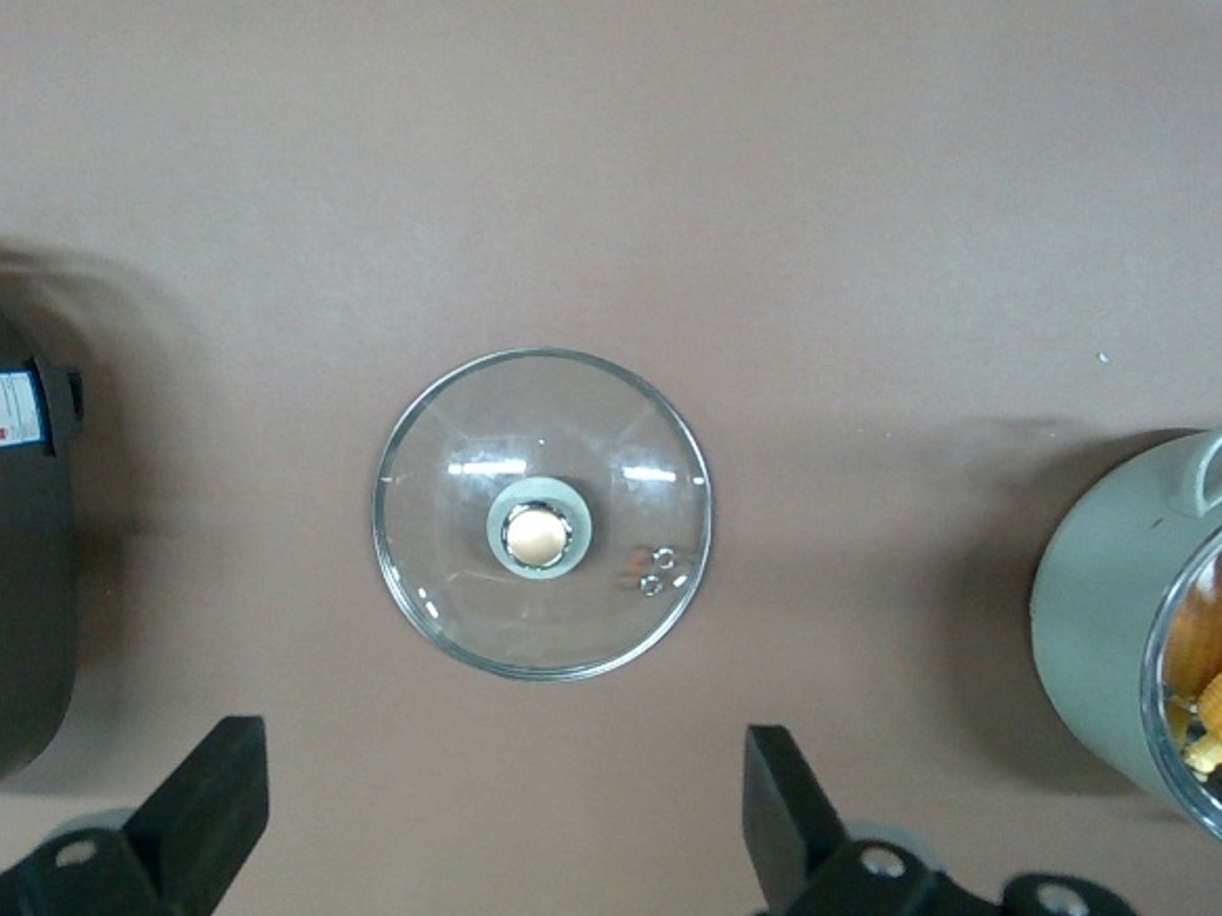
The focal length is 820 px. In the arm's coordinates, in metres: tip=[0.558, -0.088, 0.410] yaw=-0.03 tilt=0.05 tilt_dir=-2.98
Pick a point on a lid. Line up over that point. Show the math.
Lid: at (539, 512)
Going straight down, the gripper lands at: (570, 500)
Error right in the picture: about -0.019 m
Error up in the picture: about -0.006 m
Picture right, in the arm's axes = (cos(yaw), sin(yaw)) = (cos(-0.03), sin(-0.03)) = (1.000, -0.030)
Picture up, in the arm's axes = (-sin(yaw), cos(yaw)) = (0.030, 1.000)
Move = error right * picture right + error up * picture up = -0.019 * (1.000, -0.030) + (-0.006) * (0.030, 1.000) = (-0.019, -0.005) m
Goal = tip + move = (0.558, -0.088) + (-0.019, -0.005) = (0.539, -0.093) m
Distance to move = sqrt((-0.019)^2 + (-0.005)^2) = 0.01965 m
Lined up before moving (within 0.02 m)? 0.01965 < 0.02, so yes
